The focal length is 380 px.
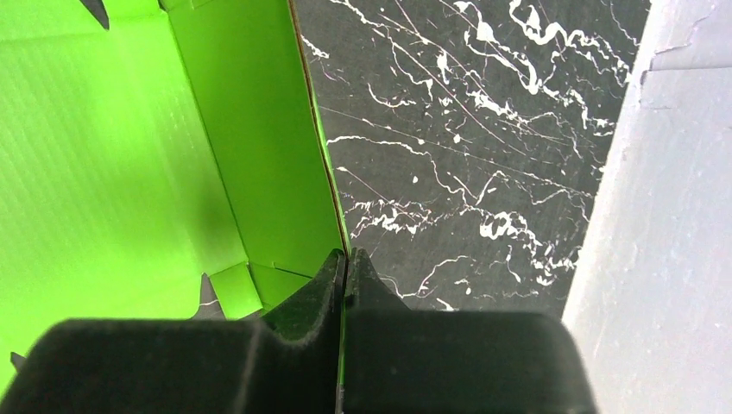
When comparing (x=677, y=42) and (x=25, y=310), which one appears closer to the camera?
(x=25, y=310)

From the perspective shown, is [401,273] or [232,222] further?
[401,273]

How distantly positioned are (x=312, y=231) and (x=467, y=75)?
0.185 metres

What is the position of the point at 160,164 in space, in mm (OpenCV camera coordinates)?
(-95, -22, 172)

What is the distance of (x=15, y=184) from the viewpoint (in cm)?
14.4

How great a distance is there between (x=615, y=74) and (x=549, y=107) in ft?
0.404

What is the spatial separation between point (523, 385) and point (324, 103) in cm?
20.3

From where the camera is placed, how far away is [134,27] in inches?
6.13

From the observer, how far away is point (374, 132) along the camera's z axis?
237 millimetres

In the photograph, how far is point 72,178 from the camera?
155mm

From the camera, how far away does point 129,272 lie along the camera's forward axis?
17.4cm

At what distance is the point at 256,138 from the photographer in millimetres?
159

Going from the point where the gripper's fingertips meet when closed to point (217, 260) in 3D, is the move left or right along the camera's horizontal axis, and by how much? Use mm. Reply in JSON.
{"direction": "left", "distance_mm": 71}

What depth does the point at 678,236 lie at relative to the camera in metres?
0.391

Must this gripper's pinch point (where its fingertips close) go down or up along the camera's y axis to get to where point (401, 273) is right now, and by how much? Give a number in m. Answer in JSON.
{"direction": "down", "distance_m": 0.029}

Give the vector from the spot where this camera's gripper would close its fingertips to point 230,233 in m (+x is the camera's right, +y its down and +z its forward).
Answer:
(-0.064, -0.006, 0.047)

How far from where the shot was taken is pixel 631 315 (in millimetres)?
415

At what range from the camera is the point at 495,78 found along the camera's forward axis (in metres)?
0.290

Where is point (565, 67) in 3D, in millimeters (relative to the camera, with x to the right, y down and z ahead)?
(183, -132, 341)

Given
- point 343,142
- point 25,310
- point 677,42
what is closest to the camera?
point 25,310

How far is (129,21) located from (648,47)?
51.1 cm

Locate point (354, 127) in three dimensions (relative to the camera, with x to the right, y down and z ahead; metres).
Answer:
(-0.008, -0.051, 0.228)

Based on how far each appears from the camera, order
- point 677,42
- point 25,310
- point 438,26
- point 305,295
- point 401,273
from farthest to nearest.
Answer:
point 677,42 > point 401,273 > point 438,26 > point 25,310 > point 305,295

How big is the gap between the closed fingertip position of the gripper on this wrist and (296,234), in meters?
0.030

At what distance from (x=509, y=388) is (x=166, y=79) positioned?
0.185 metres

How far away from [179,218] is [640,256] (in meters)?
0.463

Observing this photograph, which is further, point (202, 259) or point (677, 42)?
point (677, 42)
